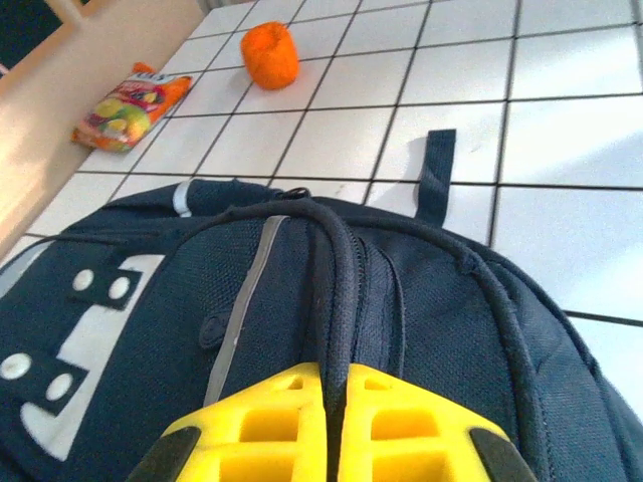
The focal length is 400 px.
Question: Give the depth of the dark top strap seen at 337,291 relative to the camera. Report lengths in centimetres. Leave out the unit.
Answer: 9.4

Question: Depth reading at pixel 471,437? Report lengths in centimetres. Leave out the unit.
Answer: 6.2

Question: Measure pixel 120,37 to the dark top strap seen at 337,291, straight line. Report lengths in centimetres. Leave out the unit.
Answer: 66.0

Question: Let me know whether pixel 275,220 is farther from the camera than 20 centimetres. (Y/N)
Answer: N.

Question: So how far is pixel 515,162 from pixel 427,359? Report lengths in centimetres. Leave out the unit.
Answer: 25.7

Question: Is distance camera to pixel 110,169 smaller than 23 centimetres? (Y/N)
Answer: N.

